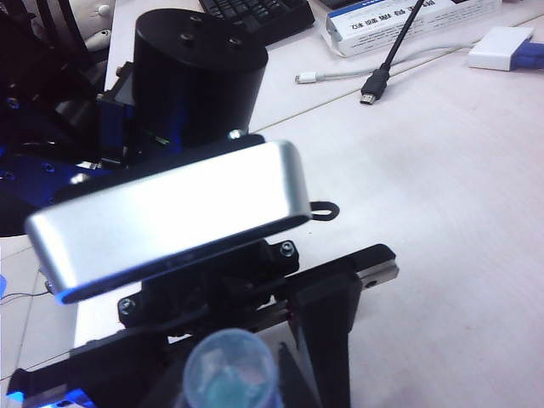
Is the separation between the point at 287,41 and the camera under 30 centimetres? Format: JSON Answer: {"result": false}
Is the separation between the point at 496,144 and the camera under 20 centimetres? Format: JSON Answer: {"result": false}
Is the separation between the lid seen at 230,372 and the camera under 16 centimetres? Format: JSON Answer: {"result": true}
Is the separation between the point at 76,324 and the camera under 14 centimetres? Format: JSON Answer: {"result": false}
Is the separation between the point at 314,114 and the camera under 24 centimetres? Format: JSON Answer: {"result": false}
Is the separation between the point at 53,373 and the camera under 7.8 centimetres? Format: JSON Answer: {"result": false}
